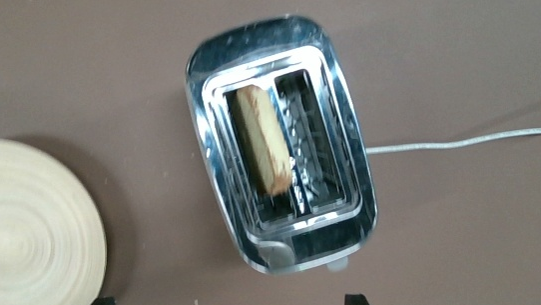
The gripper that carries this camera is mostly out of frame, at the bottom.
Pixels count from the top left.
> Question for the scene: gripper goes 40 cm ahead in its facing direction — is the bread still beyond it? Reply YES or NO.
NO
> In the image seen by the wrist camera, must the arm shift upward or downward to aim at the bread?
up
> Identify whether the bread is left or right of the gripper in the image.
right
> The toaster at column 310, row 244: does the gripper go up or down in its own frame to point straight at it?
down
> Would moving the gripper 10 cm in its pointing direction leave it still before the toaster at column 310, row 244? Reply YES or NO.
YES
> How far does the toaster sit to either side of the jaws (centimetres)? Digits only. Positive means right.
6.7
